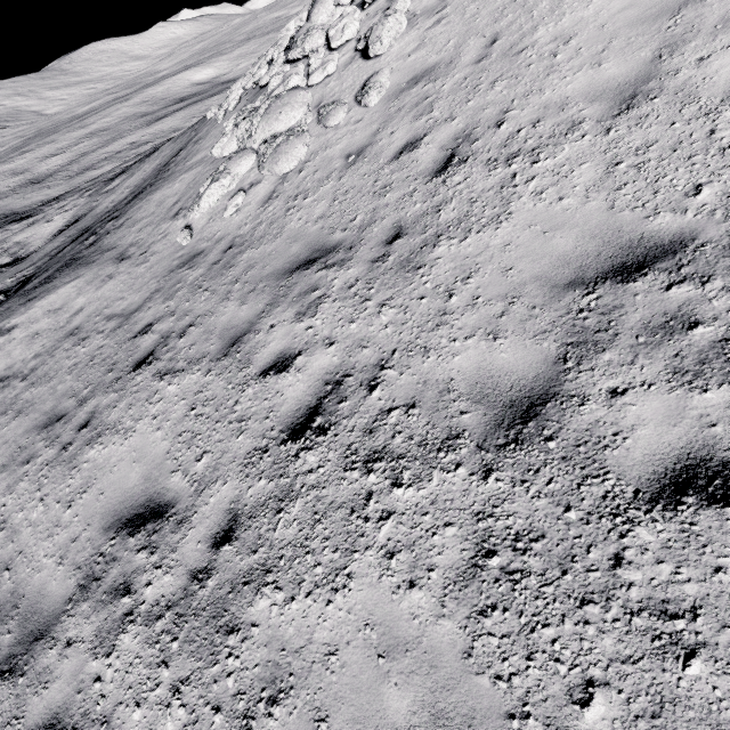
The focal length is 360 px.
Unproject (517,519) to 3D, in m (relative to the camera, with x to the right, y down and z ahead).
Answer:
(1.12, 1.14, 2.70)

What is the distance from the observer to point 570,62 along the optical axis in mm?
5027

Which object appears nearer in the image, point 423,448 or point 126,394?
point 423,448

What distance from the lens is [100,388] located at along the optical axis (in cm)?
664

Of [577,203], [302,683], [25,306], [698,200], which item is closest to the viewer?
[302,683]

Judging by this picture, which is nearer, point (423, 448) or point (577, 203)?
point (423, 448)

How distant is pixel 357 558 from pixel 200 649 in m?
1.68

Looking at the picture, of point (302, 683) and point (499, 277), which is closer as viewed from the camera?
point (302, 683)

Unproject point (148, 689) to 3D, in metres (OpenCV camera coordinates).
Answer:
(-1.92, 2.89, 3.25)

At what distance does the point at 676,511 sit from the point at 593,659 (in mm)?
1045

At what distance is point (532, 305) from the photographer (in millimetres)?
3562

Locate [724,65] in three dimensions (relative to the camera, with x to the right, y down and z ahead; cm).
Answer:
(384, -320, 390)

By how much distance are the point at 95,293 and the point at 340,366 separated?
9.24m

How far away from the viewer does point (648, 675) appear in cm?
203

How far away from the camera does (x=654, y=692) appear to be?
6.52 ft

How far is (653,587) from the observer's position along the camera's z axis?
2199 millimetres

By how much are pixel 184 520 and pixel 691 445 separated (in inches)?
184

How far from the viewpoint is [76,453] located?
577cm

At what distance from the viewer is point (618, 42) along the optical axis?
15.7 feet

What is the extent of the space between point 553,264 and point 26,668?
7.04 m

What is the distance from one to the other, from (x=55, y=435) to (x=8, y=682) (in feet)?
12.1

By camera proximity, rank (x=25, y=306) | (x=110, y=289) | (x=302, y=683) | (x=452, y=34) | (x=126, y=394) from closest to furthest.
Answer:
(x=302, y=683) < (x=126, y=394) < (x=452, y=34) < (x=110, y=289) < (x=25, y=306)

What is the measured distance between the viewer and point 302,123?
8398 millimetres
